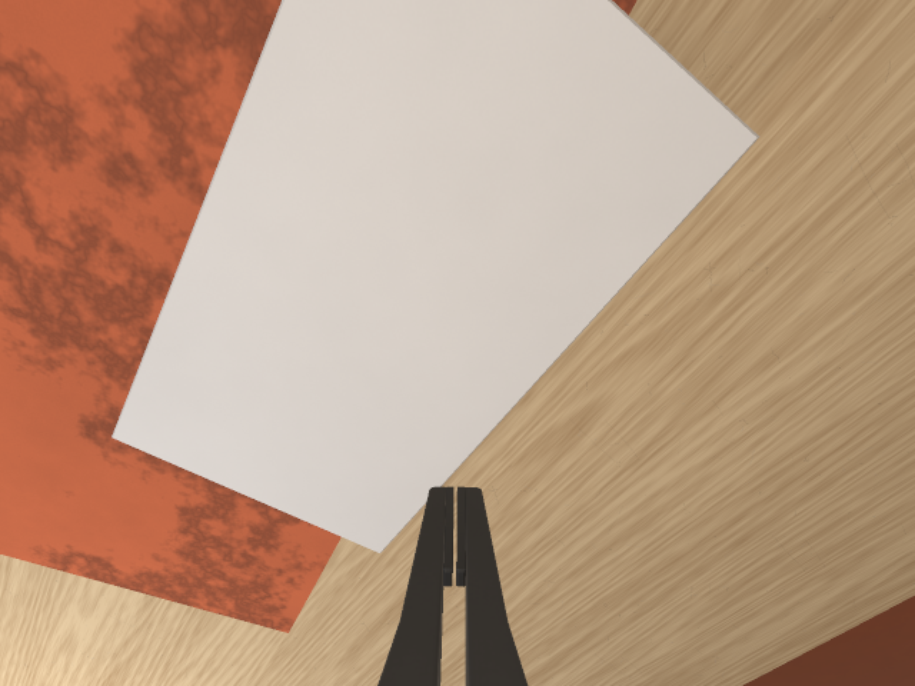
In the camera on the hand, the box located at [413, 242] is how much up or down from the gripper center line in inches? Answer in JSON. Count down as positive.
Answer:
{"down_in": -1.7}
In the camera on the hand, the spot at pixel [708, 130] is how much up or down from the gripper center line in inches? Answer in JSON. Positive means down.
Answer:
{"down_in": -2.9}
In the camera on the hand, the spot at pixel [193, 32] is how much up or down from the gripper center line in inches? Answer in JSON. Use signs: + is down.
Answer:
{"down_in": -4.1}
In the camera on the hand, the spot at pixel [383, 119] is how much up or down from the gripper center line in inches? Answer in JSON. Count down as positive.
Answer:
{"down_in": -3.1}
